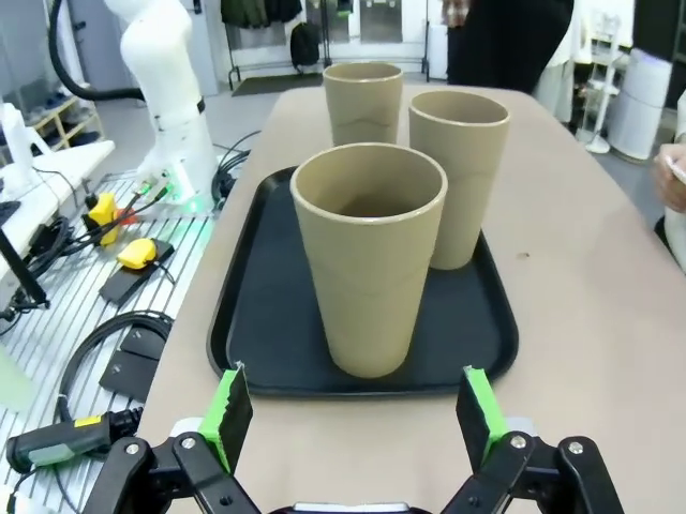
Am I right that the placed cup at [368, 198] is wider than 20 cm? (Y/N) N.
depth from camera for the black tray at [268, 327]
Give it in cm. 33.7
Say the depth of the placed cup at [368, 198]. Give it in cm. 26.3
